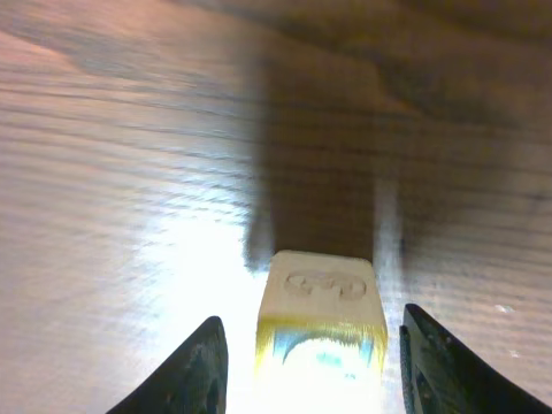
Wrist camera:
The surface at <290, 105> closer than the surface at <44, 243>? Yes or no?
Yes
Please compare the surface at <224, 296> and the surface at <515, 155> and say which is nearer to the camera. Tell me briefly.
Going with the surface at <515, 155>.
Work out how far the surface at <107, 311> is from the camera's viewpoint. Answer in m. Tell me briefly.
Approximately 0.126 meters.
